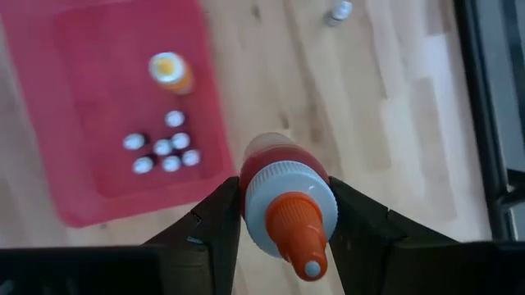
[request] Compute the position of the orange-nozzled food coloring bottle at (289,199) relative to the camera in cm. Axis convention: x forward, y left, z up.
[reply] (7.9, -0.8, -1.5)
